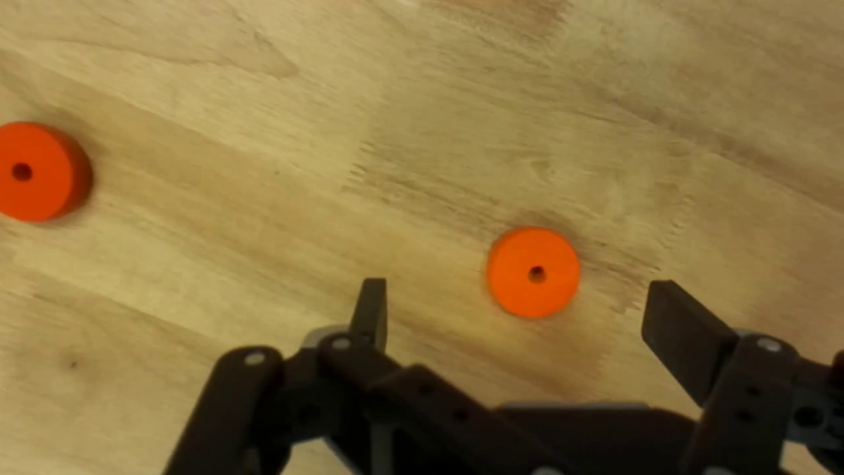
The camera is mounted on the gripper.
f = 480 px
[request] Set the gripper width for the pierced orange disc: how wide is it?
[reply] 3.8 centimetres
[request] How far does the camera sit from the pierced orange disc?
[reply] 19.2 centimetres
